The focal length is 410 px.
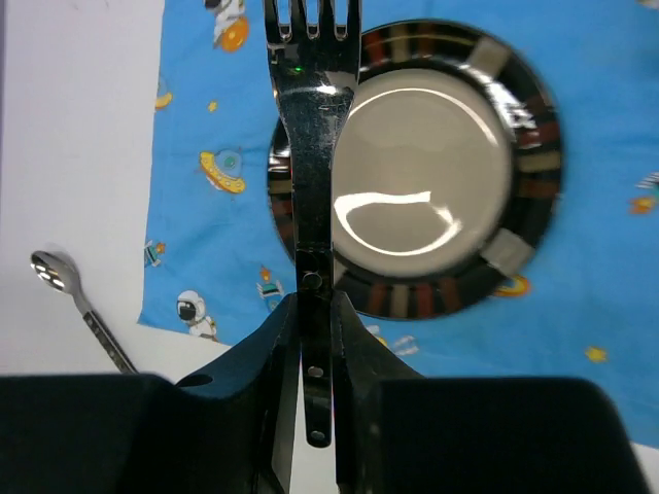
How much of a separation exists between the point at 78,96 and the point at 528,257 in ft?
1.65

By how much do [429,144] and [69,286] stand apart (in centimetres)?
42.6

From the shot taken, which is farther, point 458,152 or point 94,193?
point 94,193

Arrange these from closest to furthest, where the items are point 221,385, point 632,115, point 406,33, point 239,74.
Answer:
1. point 221,385
2. point 632,115
3. point 406,33
4. point 239,74

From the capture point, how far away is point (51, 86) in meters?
0.48

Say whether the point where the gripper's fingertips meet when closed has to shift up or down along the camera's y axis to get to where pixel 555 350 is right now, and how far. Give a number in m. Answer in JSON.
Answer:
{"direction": "down", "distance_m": 0.053}

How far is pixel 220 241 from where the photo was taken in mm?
393

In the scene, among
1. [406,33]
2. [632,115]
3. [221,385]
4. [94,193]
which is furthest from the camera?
[94,193]

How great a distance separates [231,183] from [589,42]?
30.4 centimetres

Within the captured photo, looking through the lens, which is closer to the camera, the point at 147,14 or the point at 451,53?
the point at 451,53

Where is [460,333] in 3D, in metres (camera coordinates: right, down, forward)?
(0.100, 0.065, 0.314)

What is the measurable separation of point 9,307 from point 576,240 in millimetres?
639

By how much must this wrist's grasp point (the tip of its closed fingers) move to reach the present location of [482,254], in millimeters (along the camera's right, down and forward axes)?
(114, -16, 144)

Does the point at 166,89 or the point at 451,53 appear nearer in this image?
the point at 451,53

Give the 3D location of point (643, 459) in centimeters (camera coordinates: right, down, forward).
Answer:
(21.1, 14.2, 27.3)

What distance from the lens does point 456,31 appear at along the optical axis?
11.36 inches

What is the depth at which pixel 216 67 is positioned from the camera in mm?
390

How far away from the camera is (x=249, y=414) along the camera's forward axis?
55mm

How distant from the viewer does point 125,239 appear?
0.44 m

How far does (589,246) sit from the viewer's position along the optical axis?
280mm

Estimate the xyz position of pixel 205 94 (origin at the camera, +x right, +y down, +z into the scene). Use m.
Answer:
(-0.123, -0.152, 0.395)

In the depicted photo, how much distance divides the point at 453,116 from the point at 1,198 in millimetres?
564

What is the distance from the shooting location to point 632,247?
27.1 cm

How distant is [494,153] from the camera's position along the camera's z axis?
294 millimetres

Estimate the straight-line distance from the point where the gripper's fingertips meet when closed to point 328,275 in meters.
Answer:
0.03

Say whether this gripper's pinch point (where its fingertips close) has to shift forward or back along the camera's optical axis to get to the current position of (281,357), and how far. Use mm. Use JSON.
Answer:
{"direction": "back", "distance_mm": 60}

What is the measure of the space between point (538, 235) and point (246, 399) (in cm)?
26.5
